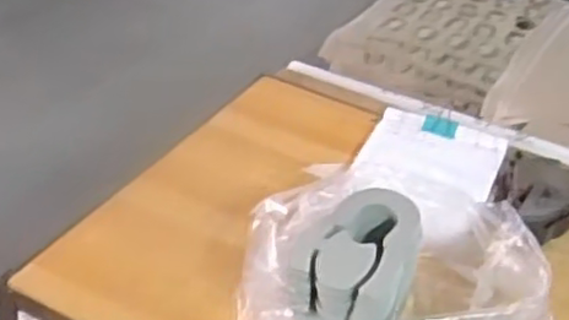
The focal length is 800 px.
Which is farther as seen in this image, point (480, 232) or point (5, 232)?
point (5, 232)

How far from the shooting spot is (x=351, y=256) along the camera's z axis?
0.837m

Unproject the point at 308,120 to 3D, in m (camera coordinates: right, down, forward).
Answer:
(0.039, -0.063, 1.291)

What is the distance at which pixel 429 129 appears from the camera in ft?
4.126

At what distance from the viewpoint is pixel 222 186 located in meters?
1.117

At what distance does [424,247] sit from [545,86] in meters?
0.910

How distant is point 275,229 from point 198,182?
28.3 cm

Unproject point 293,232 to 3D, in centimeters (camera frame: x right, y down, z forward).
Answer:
(1.0, 7.8, 85.8)

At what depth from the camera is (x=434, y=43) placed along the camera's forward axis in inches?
111.74

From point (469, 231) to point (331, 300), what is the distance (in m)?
0.224

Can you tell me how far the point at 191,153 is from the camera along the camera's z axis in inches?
46.07

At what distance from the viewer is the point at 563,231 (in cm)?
109.7

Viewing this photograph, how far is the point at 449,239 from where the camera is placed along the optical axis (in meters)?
0.969

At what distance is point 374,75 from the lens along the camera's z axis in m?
2.860

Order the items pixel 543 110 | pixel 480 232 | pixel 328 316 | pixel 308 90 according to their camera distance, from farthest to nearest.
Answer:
pixel 543 110, pixel 308 90, pixel 480 232, pixel 328 316

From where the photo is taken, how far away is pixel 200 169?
1.142m

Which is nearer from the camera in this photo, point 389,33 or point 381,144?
point 381,144

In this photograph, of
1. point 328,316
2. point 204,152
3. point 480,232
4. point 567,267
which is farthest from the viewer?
point 204,152

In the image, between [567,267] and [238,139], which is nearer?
[567,267]

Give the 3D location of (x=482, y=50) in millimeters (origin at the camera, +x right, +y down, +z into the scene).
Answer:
(683, -376, 2763)

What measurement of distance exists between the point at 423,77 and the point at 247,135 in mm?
1610

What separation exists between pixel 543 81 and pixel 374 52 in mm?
1121

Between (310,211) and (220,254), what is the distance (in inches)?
6.79
